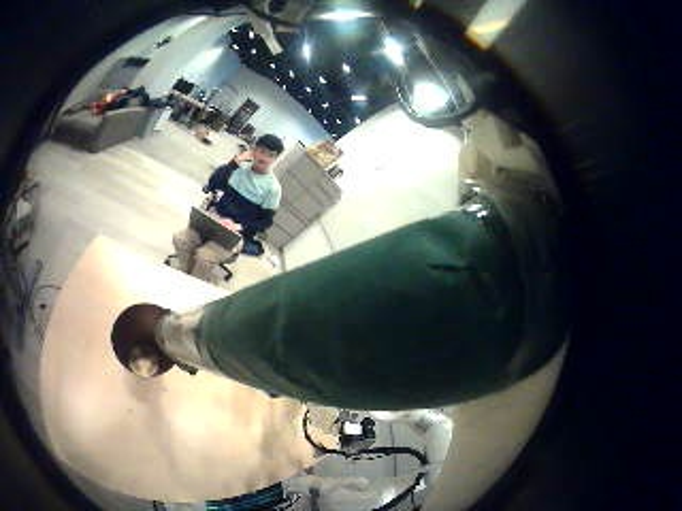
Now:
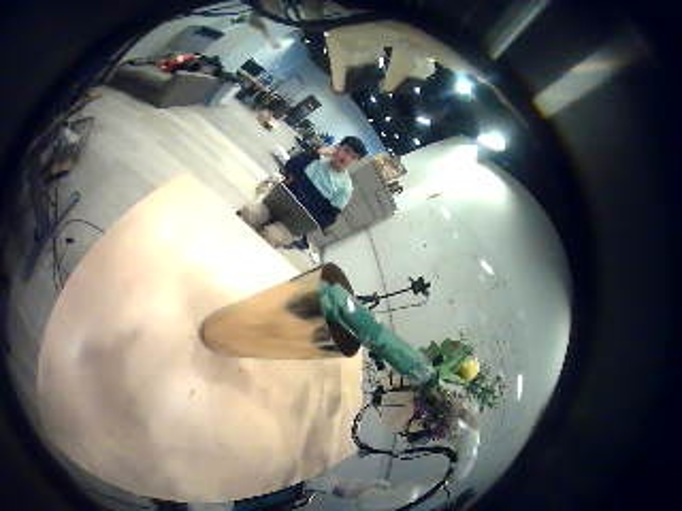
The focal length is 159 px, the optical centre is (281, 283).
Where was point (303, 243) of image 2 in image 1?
[257, 249]
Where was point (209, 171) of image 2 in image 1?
[149, 205]
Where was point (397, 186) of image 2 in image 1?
[337, 169]
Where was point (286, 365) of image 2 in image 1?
[218, 380]
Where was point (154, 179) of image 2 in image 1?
[100, 229]
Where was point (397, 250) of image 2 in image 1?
[349, 231]
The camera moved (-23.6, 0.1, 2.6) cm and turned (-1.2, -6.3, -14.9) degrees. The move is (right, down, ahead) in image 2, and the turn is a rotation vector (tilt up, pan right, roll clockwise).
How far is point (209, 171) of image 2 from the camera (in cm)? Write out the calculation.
In image 1: (149, 205)
Lens distortion: too large to triangulate
Estimated depth ≈ 131.8 cm
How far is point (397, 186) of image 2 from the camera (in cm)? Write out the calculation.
In image 1: (337, 169)
Lens distortion: too large to triangulate
Estimated depth ≈ 157.8 cm
